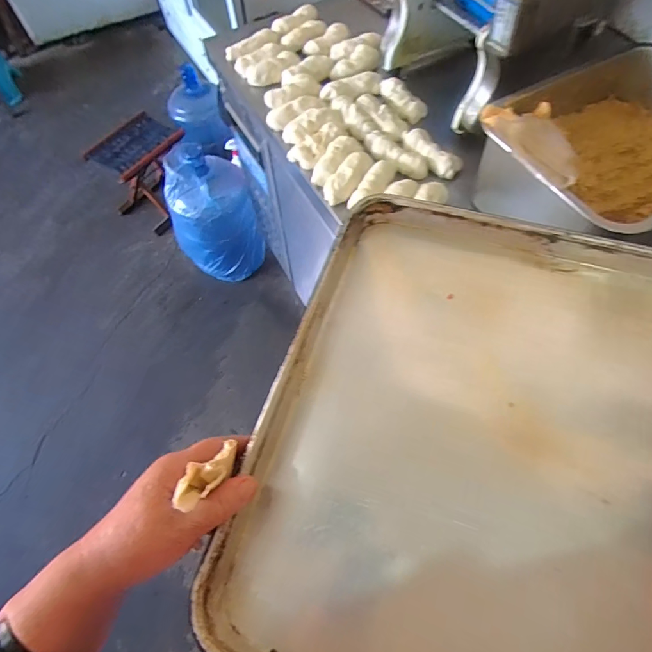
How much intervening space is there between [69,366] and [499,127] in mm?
1562

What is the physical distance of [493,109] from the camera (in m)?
0.53

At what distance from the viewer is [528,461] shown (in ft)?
1.04

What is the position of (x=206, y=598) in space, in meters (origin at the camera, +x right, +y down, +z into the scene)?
(-0.079, 0.181, 0.269)

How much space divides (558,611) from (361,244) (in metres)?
0.34

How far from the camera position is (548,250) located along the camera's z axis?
0.39 m

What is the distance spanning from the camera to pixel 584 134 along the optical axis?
65.5 cm

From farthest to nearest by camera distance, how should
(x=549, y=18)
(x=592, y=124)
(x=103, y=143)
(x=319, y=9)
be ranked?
(x=103, y=143)
(x=319, y=9)
(x=592, y=124)
(x=549, y=18)

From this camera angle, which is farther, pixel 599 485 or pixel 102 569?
pixel 599 485

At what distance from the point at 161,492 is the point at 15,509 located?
1.36 m

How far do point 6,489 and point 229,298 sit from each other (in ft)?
3.04

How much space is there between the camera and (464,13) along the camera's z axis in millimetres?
767

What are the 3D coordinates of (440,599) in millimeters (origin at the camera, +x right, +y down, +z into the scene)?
(80, 191, 283)

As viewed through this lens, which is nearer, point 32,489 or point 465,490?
point 465,490

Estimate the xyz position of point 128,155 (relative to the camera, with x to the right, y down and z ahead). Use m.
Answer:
(-0.785, -0.679, 1.609)

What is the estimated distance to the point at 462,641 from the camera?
0.27m

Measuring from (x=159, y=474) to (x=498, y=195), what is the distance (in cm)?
56.5

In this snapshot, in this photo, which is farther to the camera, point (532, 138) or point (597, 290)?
point (532, 138)

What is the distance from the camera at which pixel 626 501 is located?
305mm

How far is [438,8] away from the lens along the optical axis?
75.5 centimetres

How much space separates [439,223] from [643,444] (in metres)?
0.26

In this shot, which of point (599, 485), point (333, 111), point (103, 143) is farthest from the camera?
point (103, 143)

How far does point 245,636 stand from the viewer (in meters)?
0.27
